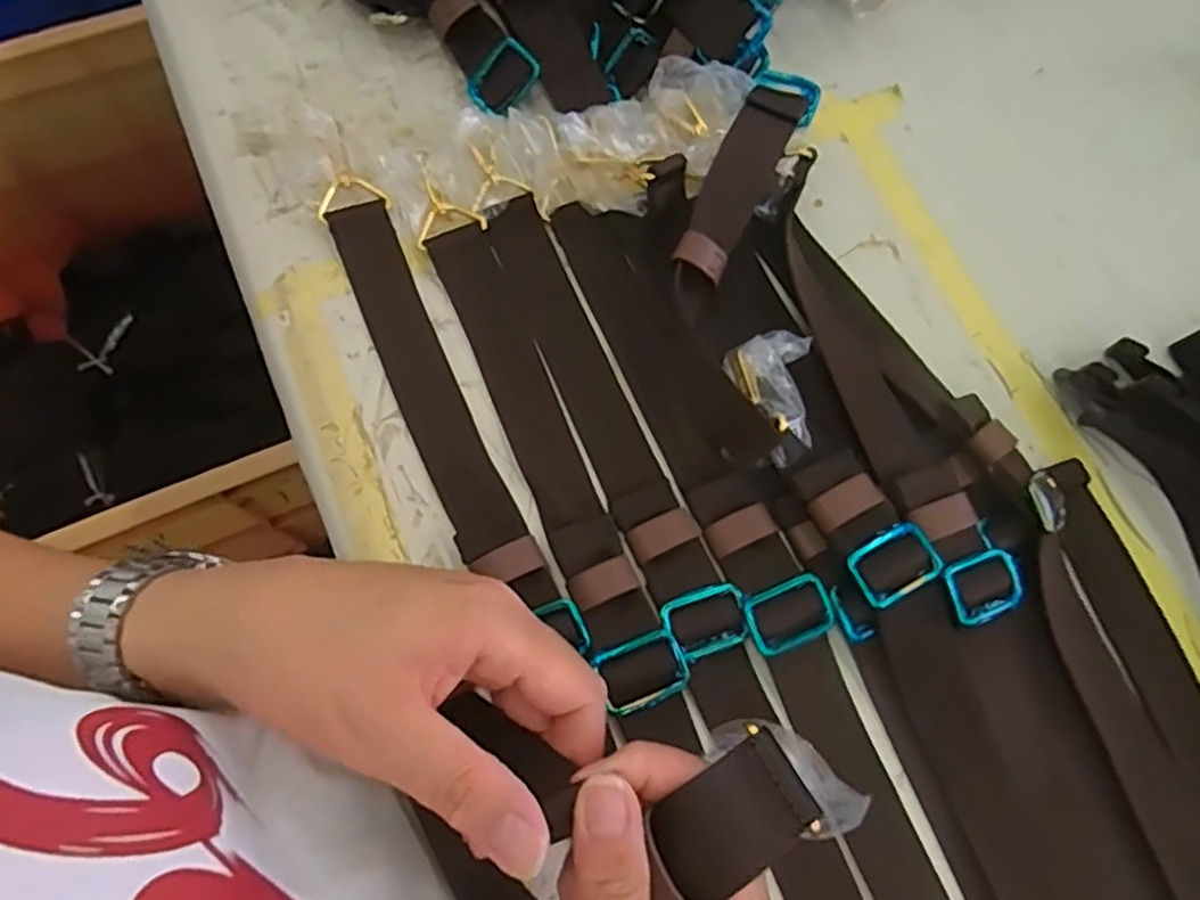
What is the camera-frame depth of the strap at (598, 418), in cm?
41.6
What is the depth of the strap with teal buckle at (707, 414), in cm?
41.0
